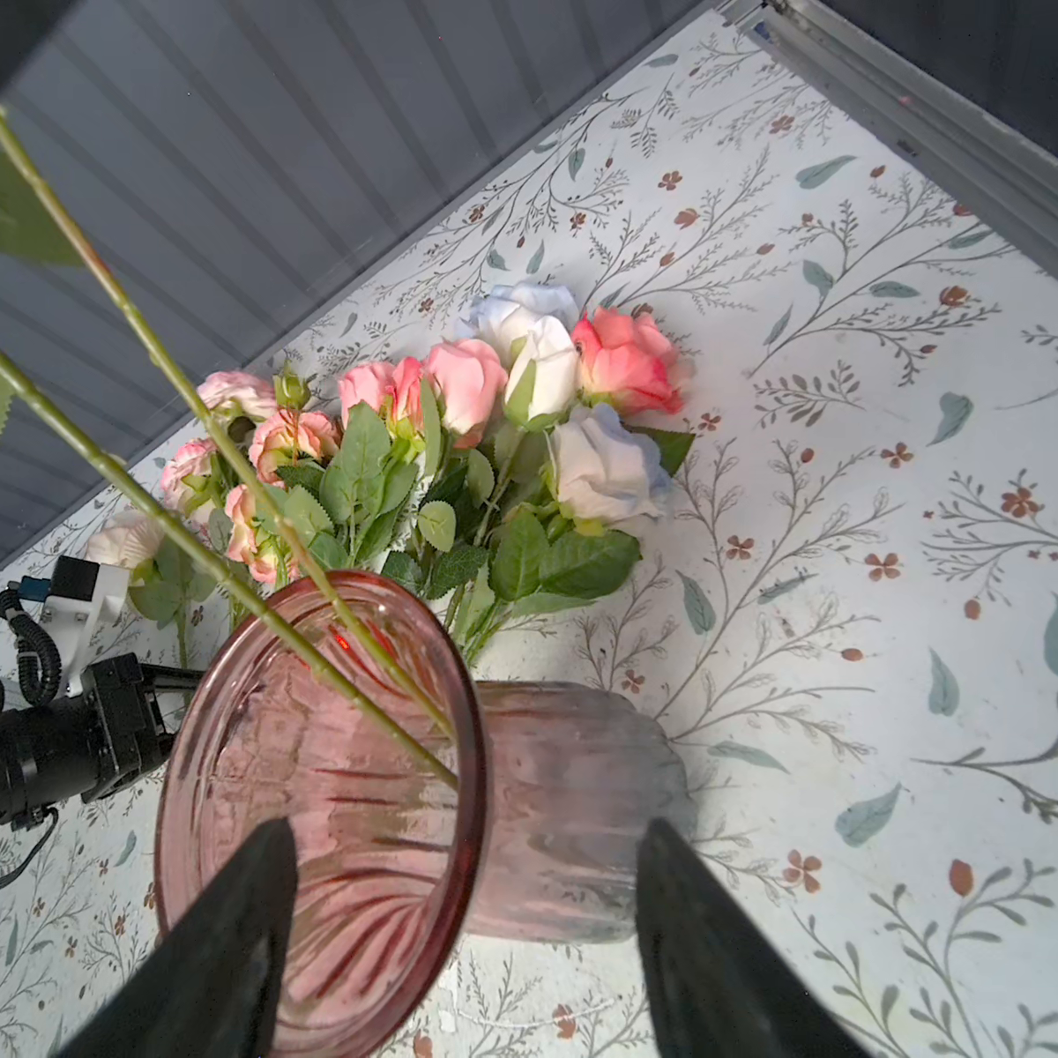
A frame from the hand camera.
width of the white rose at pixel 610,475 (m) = 0.056
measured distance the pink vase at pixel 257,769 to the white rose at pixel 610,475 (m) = 0.211
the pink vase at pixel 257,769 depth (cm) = 17.0
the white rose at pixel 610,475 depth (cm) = 30.7
